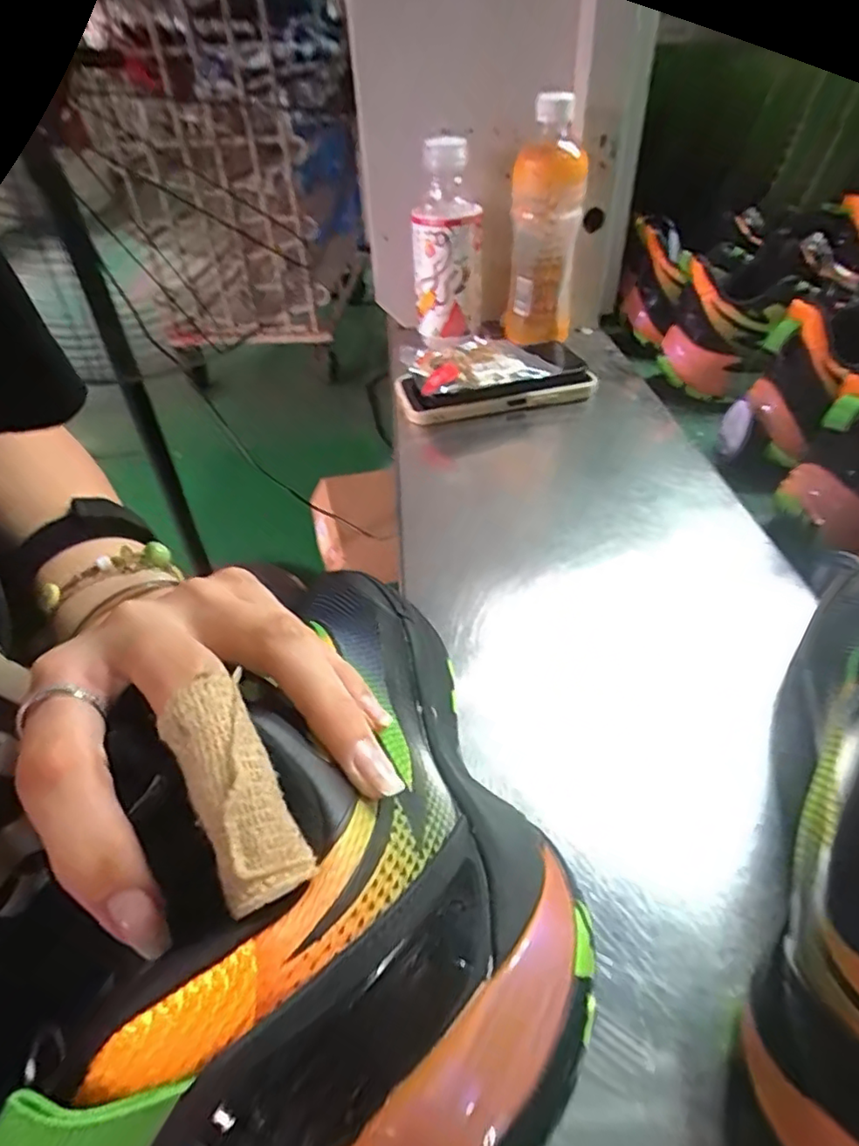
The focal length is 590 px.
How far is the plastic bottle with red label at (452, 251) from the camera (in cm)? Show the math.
Endpoints: (446, 135), (446, 338)
Physical size ≈ 19.6 cm
Size in pixels = 338 - 135 = 203 px
Depth = focal length × physical size / size in pixels = 590 × 19.6 / 203 = 57.0 cm
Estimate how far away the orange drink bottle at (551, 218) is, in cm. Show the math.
Endpoints: (554, 91), (540, 344)
Physical size ≈ 23.9 cm
Size in pixels = √((554 - 540)² + (344 - 91)²) = 253 px
Depth = focal length × physical size / size in pixels = 590 × 23.9 / 253 = 55.7 cm
